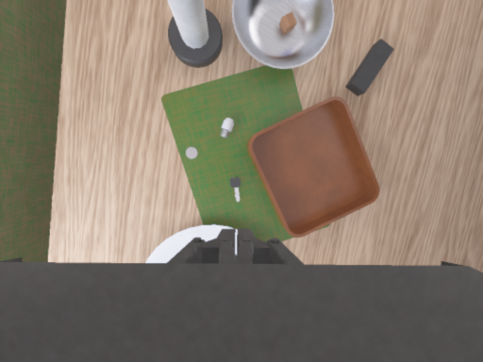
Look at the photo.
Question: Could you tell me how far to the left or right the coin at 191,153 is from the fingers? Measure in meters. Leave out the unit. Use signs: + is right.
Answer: -0.083

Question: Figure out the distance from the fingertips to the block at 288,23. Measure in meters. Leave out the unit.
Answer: 0.380

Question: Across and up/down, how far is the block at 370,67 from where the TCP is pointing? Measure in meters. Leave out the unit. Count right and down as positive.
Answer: (0.236, -0.216)

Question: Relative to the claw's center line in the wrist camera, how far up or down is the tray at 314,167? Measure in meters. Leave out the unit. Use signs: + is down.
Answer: -0.039

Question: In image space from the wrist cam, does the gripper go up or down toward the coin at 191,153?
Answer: up

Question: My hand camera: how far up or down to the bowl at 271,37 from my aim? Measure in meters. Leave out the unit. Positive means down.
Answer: -0.268

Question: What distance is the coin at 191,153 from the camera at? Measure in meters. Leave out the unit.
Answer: 0.387

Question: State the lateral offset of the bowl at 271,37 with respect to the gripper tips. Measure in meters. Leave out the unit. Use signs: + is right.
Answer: 0.061

